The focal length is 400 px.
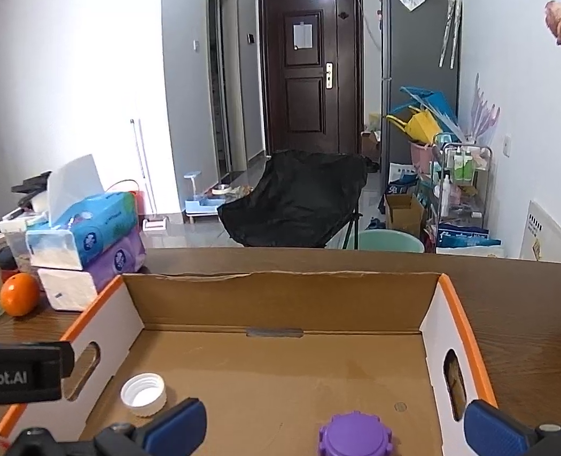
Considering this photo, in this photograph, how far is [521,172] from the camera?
54.17 inches

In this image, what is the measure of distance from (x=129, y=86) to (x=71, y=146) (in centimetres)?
72.6

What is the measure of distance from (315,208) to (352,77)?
3.20 metres

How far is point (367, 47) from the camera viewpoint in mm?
4165

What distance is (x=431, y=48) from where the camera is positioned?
2.54 meters

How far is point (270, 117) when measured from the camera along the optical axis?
186.85 inches

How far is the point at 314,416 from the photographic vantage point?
288 mm

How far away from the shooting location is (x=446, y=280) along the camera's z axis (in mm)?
326

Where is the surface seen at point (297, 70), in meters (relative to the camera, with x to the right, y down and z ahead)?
(0.151, -1.875, 4.465)

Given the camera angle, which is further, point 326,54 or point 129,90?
point 326,54

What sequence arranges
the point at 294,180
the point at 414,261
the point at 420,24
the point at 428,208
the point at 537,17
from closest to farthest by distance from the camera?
the point at 414,261
the point at 537,17
the point at 294,180
the point at 428,208
the point at 420,24

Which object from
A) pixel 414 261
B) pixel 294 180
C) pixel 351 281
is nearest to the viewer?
pixel 351 281

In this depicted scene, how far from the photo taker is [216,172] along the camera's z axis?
3633 mm

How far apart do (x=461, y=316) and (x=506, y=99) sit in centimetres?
170.5

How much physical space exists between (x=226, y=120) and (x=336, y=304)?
3792 mm

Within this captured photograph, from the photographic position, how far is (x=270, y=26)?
4.33m

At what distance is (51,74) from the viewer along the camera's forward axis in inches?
105.63

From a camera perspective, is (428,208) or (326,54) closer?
(428,208)

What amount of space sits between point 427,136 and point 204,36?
2.08 m

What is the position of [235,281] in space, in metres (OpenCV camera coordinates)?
(-0.044, 0.050, 0.380)

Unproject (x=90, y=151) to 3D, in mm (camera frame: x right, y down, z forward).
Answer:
(-1507, -660, 2866)

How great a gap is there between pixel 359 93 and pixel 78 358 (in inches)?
178.86

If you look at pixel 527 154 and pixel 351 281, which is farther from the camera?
pixel 527 154
